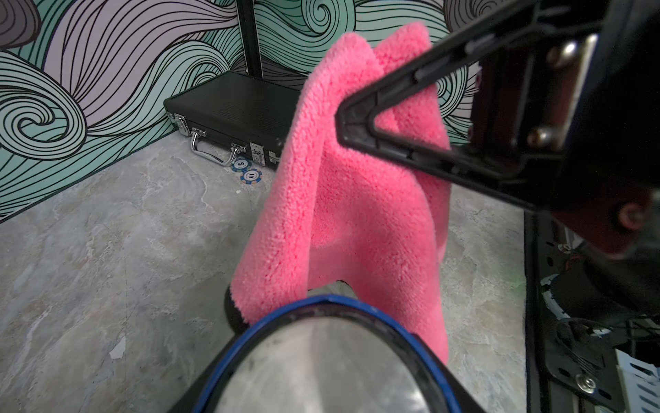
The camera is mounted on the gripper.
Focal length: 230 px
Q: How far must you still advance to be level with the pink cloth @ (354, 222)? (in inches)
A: 1.1 inches.
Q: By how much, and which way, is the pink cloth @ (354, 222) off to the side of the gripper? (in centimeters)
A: Right 1.3 centimeters.
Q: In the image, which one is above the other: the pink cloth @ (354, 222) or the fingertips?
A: The pink cloth @ (354, 222).
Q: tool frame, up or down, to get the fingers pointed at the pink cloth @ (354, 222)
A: Up.
